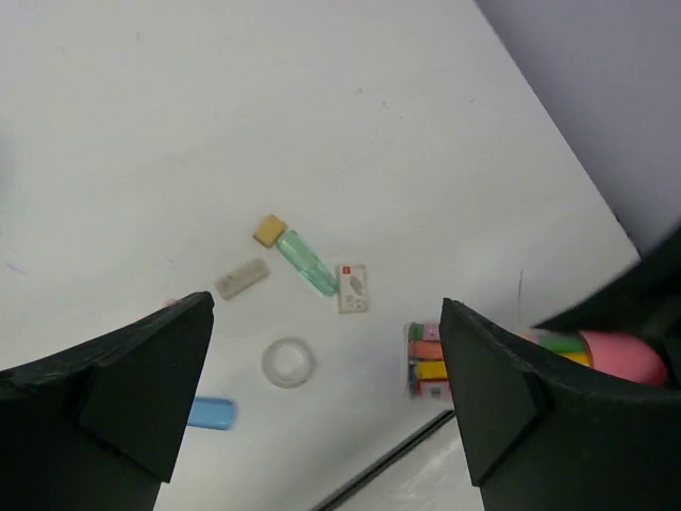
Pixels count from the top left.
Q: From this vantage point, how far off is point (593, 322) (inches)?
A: 8.8in
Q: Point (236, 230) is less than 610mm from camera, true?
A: Yep
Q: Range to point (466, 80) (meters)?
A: 0.623m
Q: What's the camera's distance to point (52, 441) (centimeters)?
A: 6.9cm
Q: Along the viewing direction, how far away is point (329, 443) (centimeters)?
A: 42.0cm
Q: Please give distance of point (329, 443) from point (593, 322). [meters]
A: 0.289m
